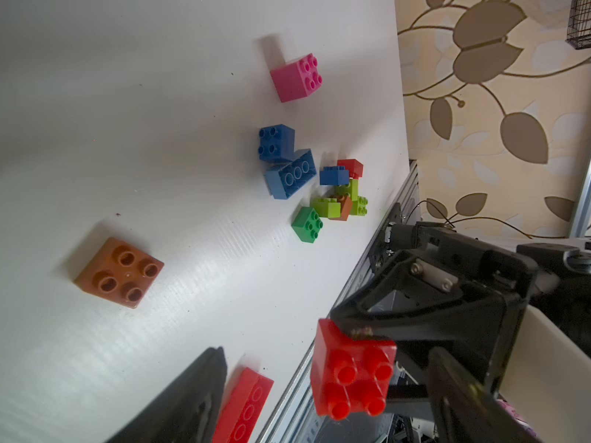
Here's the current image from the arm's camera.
Query: Where is the red brick at pixel (353, 375) vertically relative to where my hand is pointing, in the wrist camera image?
Result: A correction of 20 mm down.
Query: Estimate the distance from the fingertips to the orange brick at pixel (119, 272).
Result: Something like 144 mm.
Query: how far do the fingers have to go forward to get to the red brick at pixel (353, 375)
Result: Around 7 mm to go.
Query: On which side, left or right, of the fingers is the red brick at pixel (353, 375)?
Result: Easy: right.
